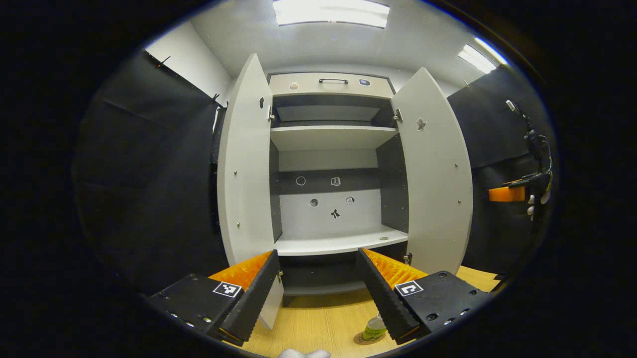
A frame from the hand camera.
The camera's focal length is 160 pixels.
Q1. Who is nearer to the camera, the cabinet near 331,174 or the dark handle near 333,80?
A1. the dark handle

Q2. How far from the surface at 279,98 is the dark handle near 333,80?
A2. around 221 mm

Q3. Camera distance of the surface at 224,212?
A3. around 197 mm

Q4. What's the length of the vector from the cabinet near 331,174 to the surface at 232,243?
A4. around 558 mm

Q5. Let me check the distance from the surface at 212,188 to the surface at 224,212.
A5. around 882 mm

